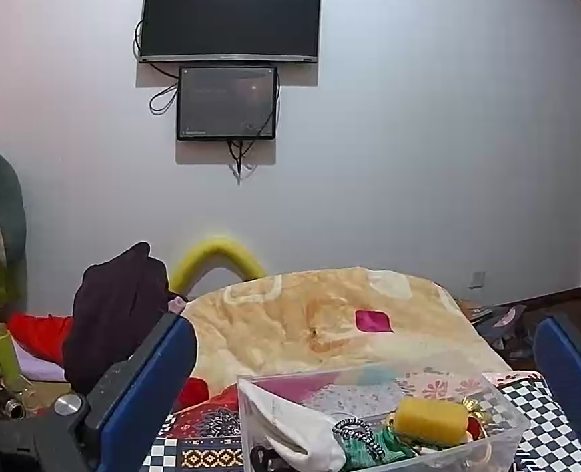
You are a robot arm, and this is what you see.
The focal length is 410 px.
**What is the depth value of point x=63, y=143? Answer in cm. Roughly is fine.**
154 cm

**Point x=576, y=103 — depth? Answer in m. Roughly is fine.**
1.83 m

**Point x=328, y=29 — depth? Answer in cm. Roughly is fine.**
158 cm

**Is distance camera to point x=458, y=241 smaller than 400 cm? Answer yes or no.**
Yes

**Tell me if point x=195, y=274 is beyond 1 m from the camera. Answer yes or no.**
Yes

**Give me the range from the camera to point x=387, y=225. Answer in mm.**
1824 mm

